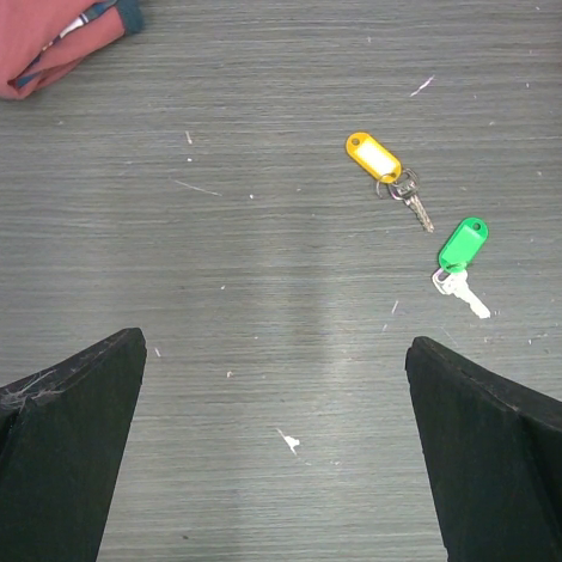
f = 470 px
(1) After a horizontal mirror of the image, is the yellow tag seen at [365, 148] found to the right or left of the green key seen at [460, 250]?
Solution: Right.
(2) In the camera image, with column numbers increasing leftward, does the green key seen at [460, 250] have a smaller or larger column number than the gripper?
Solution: Smaller.
